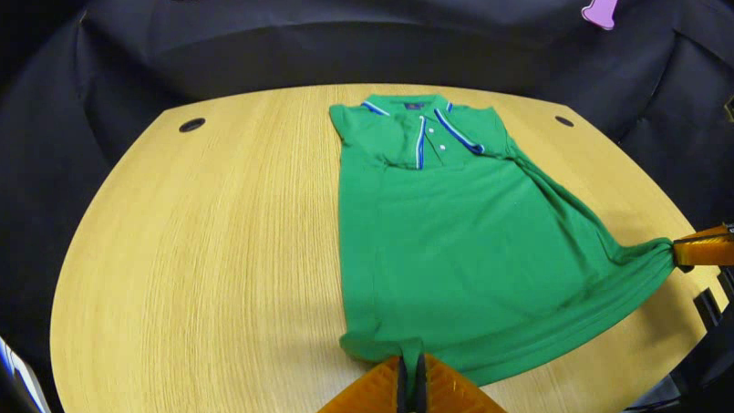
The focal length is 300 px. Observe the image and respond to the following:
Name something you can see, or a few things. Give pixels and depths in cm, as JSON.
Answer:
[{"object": "wooden table", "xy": [200, 275], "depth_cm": 23.6}, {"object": "green polo shirt", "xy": [455, 248], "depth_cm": 26.2}]

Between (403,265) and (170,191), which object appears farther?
(170,191)

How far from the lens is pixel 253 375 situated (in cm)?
17.2

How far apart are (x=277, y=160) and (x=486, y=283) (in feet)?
0.99

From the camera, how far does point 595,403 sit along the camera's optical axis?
13.3 cm

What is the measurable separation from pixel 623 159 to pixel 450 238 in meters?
0.55

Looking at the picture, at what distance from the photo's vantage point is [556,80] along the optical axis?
60.9 centimetres

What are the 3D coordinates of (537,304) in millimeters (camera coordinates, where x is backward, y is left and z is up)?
(-212, -150, -97)

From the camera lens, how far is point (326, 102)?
0.53 meters

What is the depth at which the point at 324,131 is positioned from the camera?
1.413ft

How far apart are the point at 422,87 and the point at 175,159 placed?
20.52 inches

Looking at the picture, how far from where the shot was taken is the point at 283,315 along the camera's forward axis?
0.695 ft

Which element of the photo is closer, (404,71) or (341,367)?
(341,367)

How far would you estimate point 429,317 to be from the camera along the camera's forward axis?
0.21 meters

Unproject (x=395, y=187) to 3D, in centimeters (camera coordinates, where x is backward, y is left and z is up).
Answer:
(-32.7, -3.1, 2.5)

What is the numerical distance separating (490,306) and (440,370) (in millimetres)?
122

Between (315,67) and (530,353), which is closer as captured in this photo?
(530,353)

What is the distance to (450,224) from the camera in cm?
28.4
